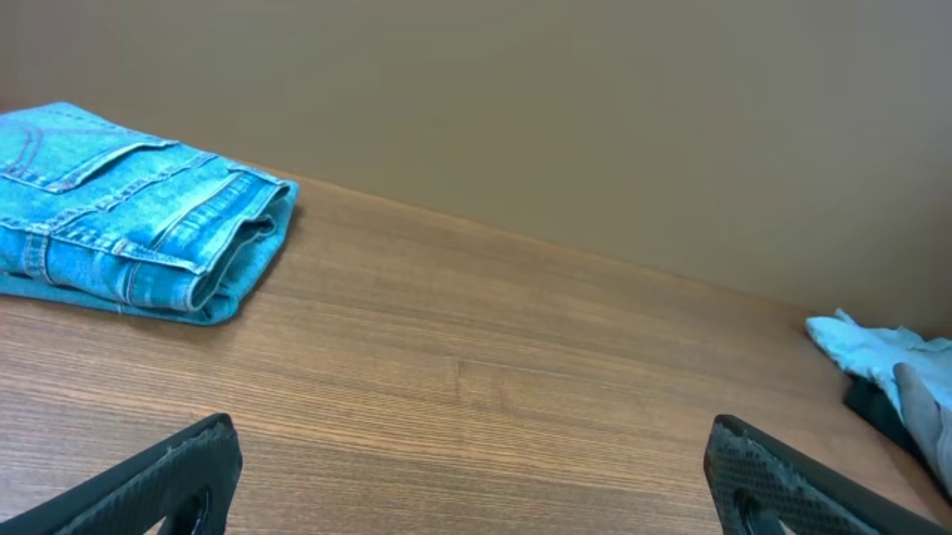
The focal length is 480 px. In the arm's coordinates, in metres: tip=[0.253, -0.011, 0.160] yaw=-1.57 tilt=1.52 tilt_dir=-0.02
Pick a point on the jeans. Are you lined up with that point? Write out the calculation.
Jeans: pixel (143, 222)
Spot straight below the gripper: below the image
Error right in the image: about -0.197 m
Error up in the image: about 0.231 m
Image right, in the arm's axes = (cos(yaw), sin(yaw)) = (cos(-1.57), sin(-1.57)) = (0.001, -1.000)
Image up, in the arm's axes = (-sin(yaw), cos(yaw)) = (1.000, 0.001)
Move = error right * image right + error up * image up = -0.197 * (0.001, -1.000) + 0.231 * (1.000, 0.001) = (0.231, 0.197) m
Goal = tip + move = (0.253, -0.011) + (0.231, 0.197) = (0.484, 0.186) m
Distance to move = sqrt(0.231^2 + 0.197^2) = 0.304 m
Lined up (within 0.02 m)? 0.304 >= 0.02, so no
